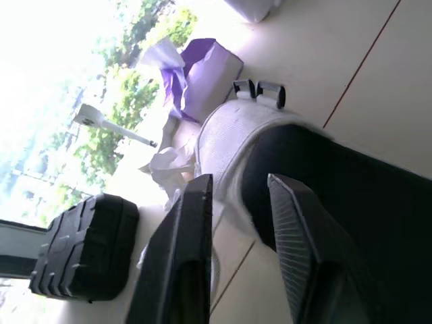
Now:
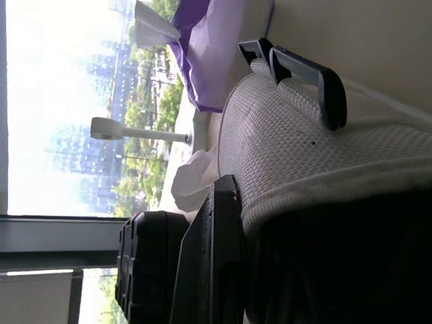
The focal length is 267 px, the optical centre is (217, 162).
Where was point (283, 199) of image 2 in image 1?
[263, 126]
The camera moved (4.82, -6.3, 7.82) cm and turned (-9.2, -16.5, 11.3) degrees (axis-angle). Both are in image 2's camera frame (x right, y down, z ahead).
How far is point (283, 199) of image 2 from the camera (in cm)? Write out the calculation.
Match in image 1: (263, 126)
Lens distortion: small
Corrected for the turn = (263, 126) rotated by (9.2, 16.5, -11.3) degrees = (338, 57)
Disparity in y = 57 − 199 = -142 px
Pixels from centre = 57 − 162 = -105 px
Depth = (focal length × move down − pixels from centre × move ahead) ÷ disparity = (267 × (-6.3) − (-105) × 7.82) ÷ (-142) = (-1682.1 − (-821.1)) ÷ (-142) = -861 ÷ (-142) = 6.1 cm
